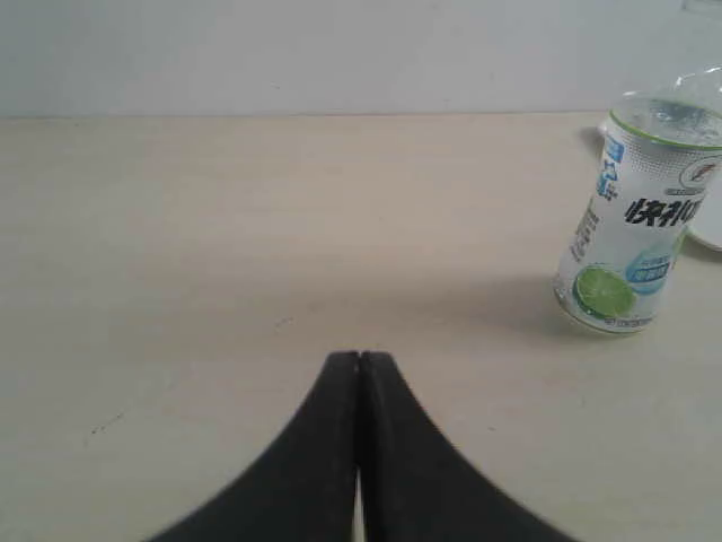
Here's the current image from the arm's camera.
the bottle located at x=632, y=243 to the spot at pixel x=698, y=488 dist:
0.136m.
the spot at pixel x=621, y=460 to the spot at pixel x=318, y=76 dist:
0.498m.
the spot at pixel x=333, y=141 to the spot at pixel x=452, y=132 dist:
0.141m.
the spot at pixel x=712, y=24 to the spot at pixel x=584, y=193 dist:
0.297m.
